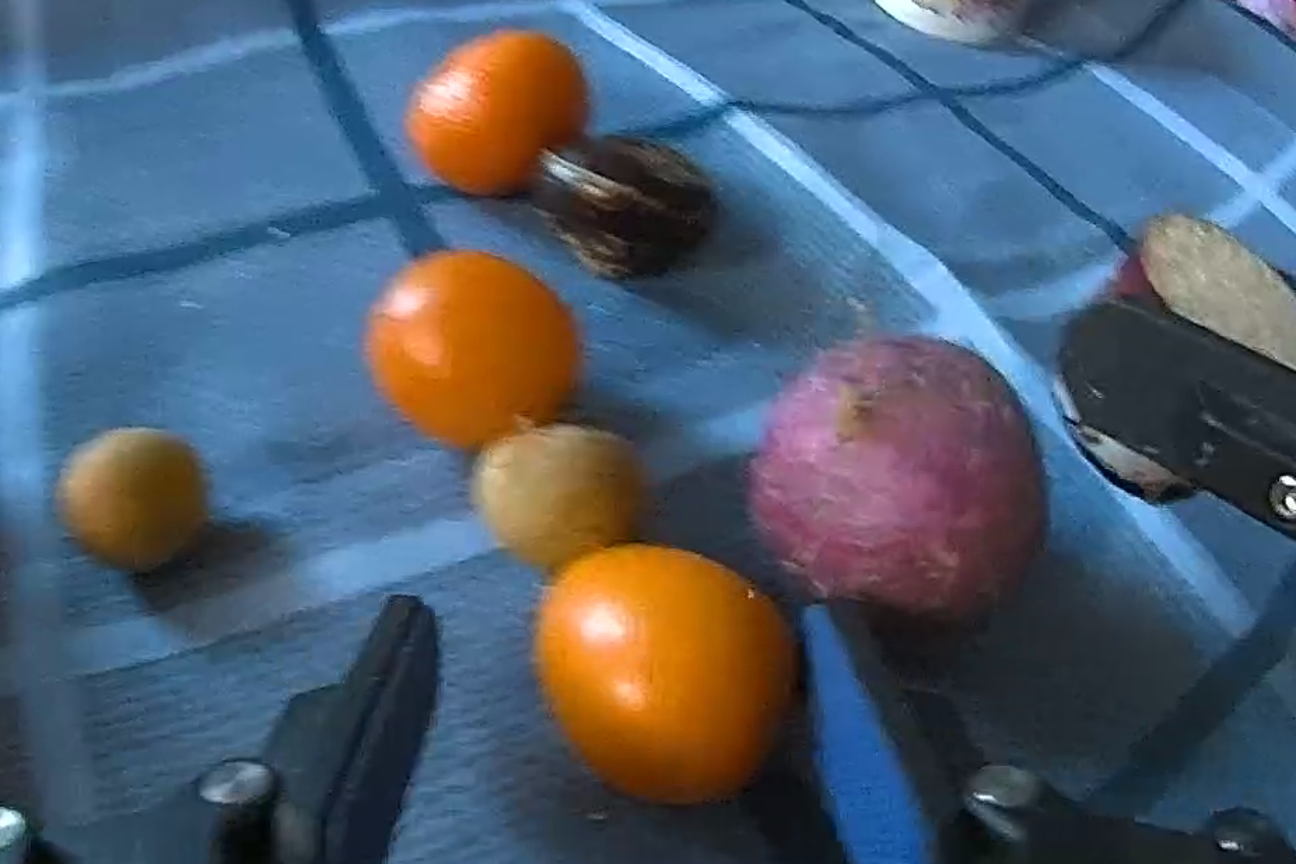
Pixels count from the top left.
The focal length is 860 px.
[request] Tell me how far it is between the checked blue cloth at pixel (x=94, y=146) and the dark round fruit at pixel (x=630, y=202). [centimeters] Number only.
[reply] 16.7
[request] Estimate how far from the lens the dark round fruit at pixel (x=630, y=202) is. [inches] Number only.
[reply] 7.3
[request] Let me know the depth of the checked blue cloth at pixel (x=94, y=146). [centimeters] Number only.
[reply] 21.9
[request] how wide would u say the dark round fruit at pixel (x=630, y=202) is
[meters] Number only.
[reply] 0.034
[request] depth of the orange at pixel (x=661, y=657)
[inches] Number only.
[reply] 4.2
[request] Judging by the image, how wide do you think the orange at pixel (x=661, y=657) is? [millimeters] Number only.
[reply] 36
